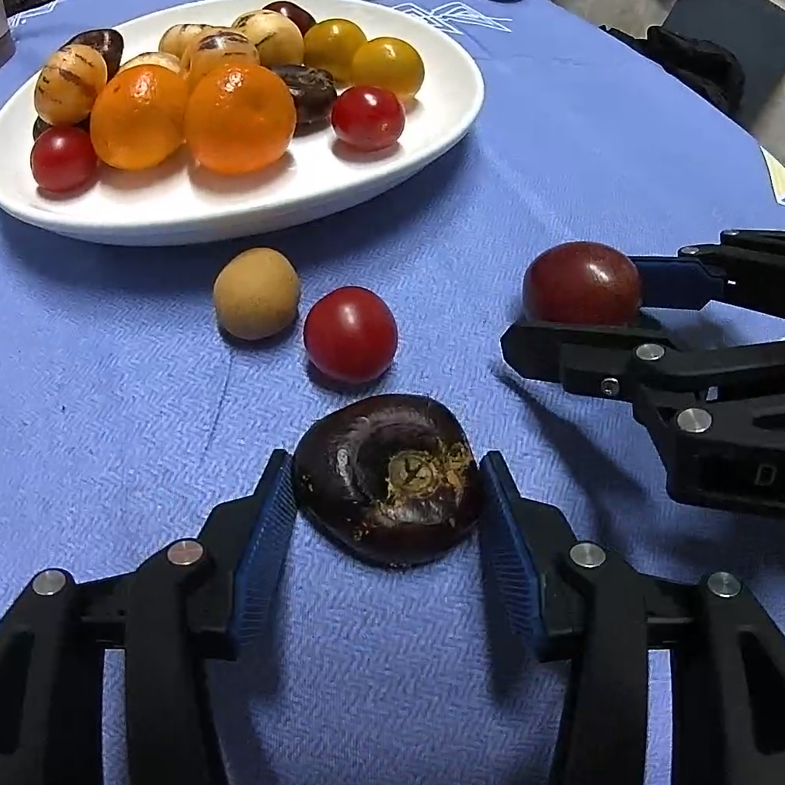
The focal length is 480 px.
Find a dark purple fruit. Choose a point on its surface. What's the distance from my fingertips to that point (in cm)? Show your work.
Where the fingertips would meet: at (387, 467), depth ≈ 13.1 cm
Dark purple fruit: at (384, 474), depth ≈ 10.9 cm
Ahead = object depth - fingertip depth = 10.9 - 13.1 = -2.2 cm
Right of the fingertips ≈ -0.1 cm
Down from the fingertips ≈ -0.4 cm
Distance = √(ahead² + right² + down²) = √((-2.2)² + (-0.1)² + (-0.4)²) = 2.2 cm
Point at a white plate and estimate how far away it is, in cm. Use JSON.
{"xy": [121, 204], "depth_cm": 17.2}
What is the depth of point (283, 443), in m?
0.13
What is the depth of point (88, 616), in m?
0.06
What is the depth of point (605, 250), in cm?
14.1
